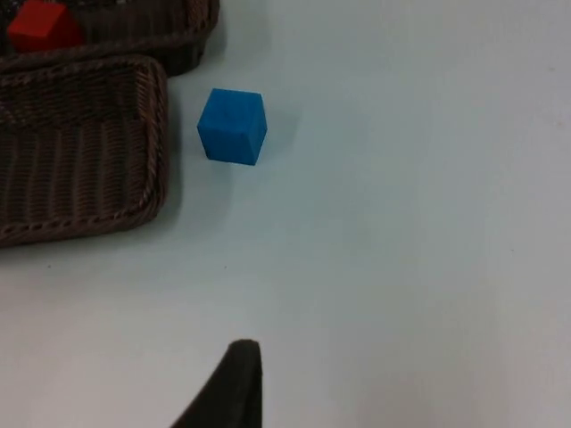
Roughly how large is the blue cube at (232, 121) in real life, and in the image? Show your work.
True size ≈ 6.7 cm
Edges: (227, 162), (236, 91)
Size in pixels = √((236 - 227)² + (162 - 91)²) = 72 px
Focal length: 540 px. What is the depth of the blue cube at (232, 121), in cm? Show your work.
Distance from the camera = focal length · true size / size in pixels = 540 · 6.7 / 72 = 50.2 cm
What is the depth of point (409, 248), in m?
0.462
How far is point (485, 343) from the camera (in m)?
0.413
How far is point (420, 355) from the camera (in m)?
0.413
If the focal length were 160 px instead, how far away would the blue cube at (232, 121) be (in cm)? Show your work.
Distance from the camera = focal length · true size / size in pixels = 160 · 6.7 / 72 = 14.9 cm
